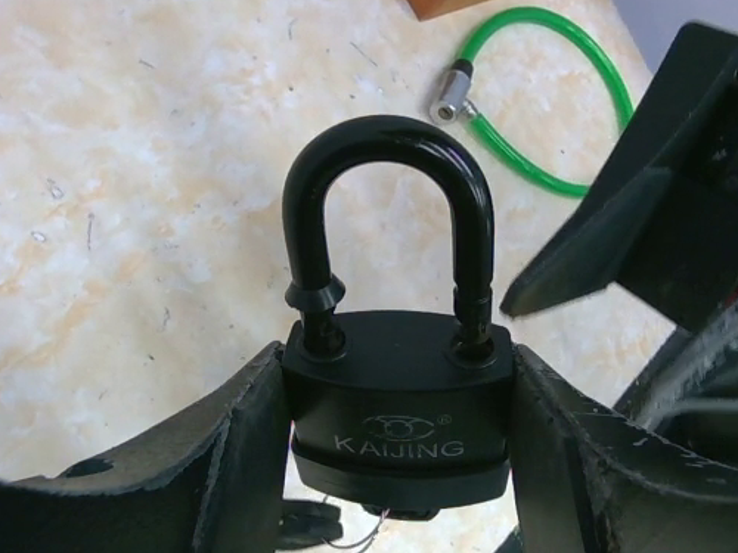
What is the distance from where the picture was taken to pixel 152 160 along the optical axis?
0.32 m

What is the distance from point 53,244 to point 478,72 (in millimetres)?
345

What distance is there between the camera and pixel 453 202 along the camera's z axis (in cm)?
10.7

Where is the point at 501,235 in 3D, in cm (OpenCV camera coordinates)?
(10.2, -3.2, 43.9)

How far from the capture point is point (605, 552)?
7.0 cm

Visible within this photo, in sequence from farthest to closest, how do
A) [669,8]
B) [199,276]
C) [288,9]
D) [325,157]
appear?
[669,8], [288,9], [199,276], [325,157]

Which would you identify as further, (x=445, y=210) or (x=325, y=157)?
(x=445, y=210)

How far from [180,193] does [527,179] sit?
0.28m

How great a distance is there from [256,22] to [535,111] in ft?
0.83

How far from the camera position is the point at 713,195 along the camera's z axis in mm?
201

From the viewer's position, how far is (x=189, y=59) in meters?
0.34

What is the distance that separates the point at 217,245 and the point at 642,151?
0.22 m

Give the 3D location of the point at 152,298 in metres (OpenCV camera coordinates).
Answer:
(-0.110, 0.011, 0.298)

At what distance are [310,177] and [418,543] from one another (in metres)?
0.29

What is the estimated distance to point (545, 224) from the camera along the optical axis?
0.47 m

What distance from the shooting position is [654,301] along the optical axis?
0.723ft

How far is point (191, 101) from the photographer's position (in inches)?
13.26

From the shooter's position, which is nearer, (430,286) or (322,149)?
(322,149)

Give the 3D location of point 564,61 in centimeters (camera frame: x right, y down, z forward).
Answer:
(18.8, -20.7, 54.5)

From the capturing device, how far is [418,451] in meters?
0.13

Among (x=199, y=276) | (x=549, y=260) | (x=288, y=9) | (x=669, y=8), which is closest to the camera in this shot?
(x=549, y=260)

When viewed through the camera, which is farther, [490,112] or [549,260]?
[490,112]

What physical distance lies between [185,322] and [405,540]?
0.585 feet
